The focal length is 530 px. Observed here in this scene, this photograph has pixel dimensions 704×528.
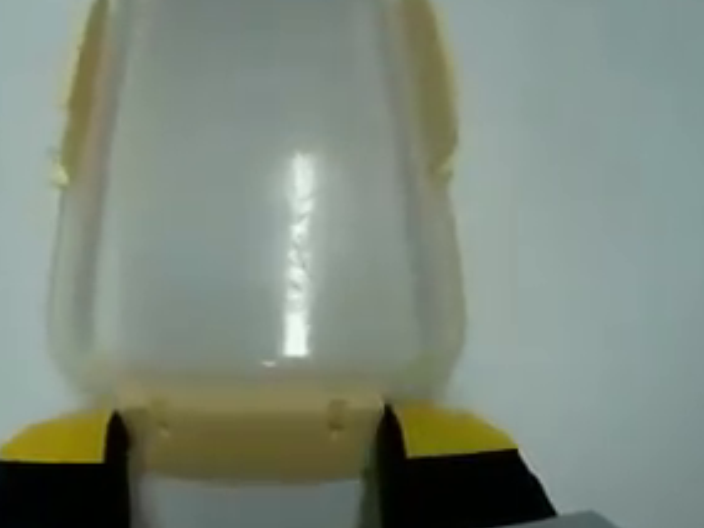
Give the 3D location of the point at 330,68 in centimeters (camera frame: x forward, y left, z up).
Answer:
(15.4, 0.5, 6.0)

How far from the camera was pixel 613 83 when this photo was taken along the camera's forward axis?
0.579ft

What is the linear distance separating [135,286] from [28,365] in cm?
4.0

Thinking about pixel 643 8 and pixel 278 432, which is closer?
pixel 278 432

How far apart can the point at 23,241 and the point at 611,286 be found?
0.588 feet

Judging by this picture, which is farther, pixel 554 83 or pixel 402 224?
pixel 554 83

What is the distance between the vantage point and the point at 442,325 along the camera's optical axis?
0.456 feet

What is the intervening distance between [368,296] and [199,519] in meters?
0.07

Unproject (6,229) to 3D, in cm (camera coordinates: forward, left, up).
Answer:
(13.4, 10.3, 0.7)

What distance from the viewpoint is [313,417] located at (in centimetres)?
11.9

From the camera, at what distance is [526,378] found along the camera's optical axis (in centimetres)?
14.1

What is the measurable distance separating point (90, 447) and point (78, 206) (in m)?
0.08

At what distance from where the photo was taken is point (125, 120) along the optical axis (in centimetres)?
14.4

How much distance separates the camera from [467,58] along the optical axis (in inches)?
6.71

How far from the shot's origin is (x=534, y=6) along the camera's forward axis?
183mm

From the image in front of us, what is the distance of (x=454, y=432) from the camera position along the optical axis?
100 mm

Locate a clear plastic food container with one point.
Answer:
(266, 192)

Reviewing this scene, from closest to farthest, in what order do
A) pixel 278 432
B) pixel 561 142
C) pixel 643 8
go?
pixel 278 432 → pixel 561 142 → pixel 643 8
